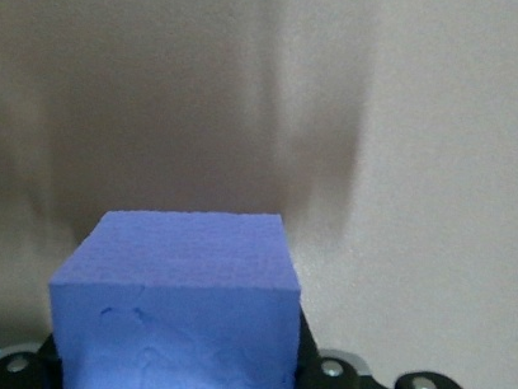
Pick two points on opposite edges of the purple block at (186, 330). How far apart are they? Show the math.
Real size ≈ 5.8 cm
Edges: (53, 330), (298, 330)
Apparent size = 298 - 53 = 245 px
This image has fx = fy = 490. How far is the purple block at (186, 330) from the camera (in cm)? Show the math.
Depth = focal length * real size / apparent size = 490 * 5.8 / 245 = 11.6 cm
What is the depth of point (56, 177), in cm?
16.5
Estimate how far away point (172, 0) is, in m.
0.15
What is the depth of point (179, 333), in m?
0.11
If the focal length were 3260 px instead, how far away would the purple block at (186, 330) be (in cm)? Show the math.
Depth = focal length * real size / apparent size = 3260 * 5.8 / 245 = 77.2 cm
